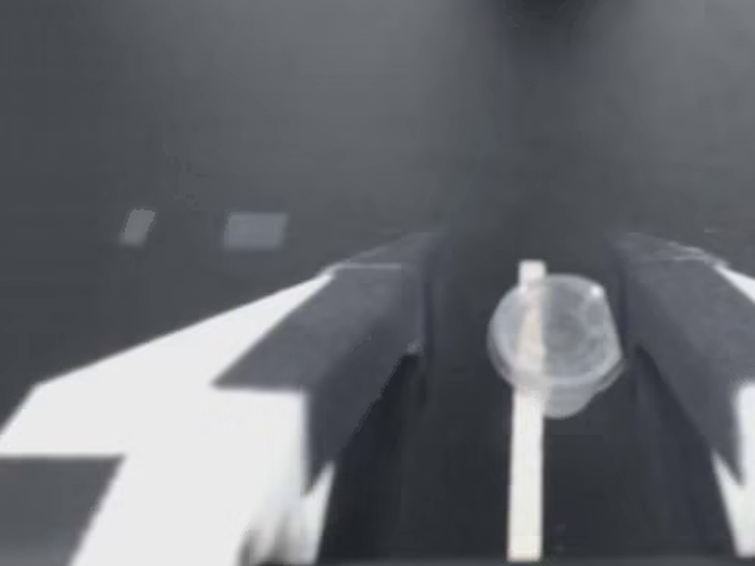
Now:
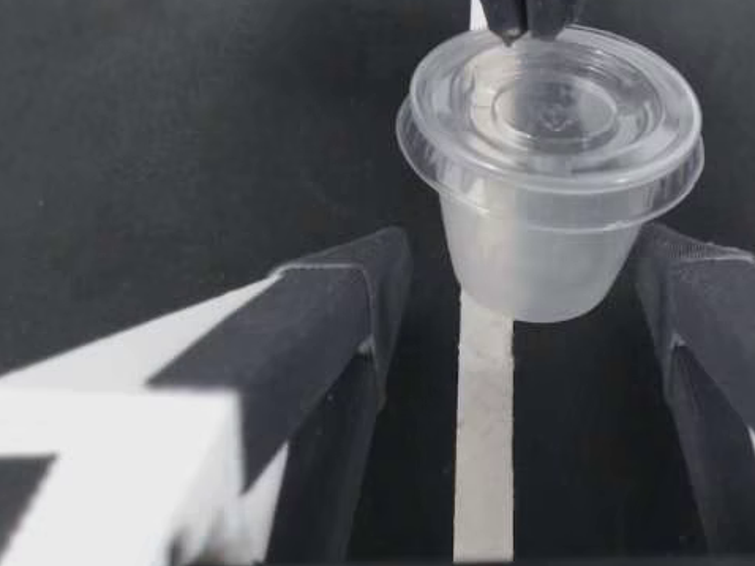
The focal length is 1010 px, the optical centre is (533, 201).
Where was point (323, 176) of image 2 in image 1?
[447, 360]
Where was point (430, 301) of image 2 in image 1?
[500, 420]
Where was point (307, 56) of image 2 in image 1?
[439, 302]
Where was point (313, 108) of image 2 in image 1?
[442, 327]
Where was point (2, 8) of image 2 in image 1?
[284, 275]
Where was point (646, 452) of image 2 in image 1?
[606, 492]
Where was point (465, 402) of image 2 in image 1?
[517, 467]
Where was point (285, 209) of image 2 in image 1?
[428, 375]
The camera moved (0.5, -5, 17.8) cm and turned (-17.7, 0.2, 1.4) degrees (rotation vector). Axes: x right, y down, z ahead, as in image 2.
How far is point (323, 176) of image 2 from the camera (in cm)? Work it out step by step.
Same point in image 1: (447, 360)
Lens distortion: small
Corrected for the turn = (447, 360) rotated by (17.7, -0.2, -1.4) degrees = (444, 48)
Shift in y = 48 − 176 = -128 px
Pixels from centre = 48 − 201 = -153 px
Depth = (focal length × move down − pixels from centre × move ahead) / shift = (1010 × (-5) − (-153) × 17.8) / (-128) = (-5050 − (-2723.4)) / (-128) = -2326.6 / (-128) = 18.2 cm
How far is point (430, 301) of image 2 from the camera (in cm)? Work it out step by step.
Same point in image 1: (500, 420)
Lens distortion: small
Corrected for the turn = (500, 420) rotated by (17.7, -0.2, -1.4) degrees = (499, 105)
Shift in y = 105 − 301 = -196 px
Pixels from centre = 105 − 201 = -96 px
Depth = (focal length × move down − pixels from centre × move ahead) / shift = (1010 × (-5) − (-96) × 17.8) / (-196) = (-5050 − (-1708.8)) / (-196) = -3341.2 / (-196) = 17.0 cm
